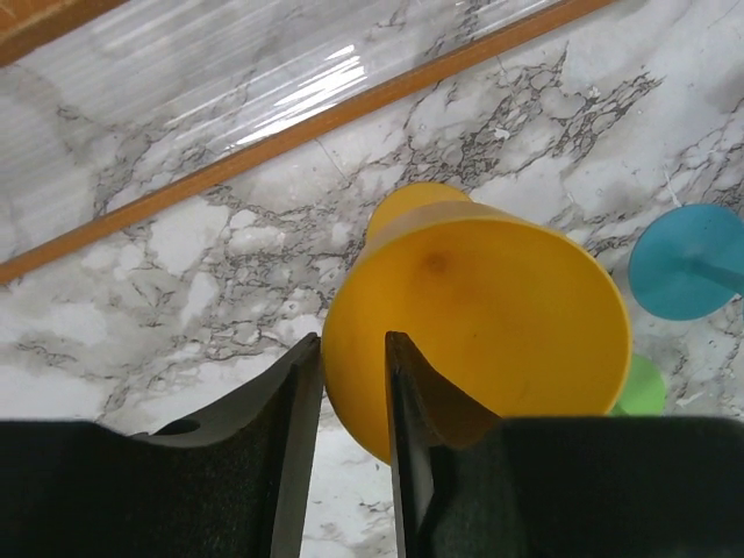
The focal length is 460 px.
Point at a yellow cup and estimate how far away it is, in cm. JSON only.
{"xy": [515, 314], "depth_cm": 17.3}
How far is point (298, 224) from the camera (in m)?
0.283
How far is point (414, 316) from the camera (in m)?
0.203
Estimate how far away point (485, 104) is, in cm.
26.0
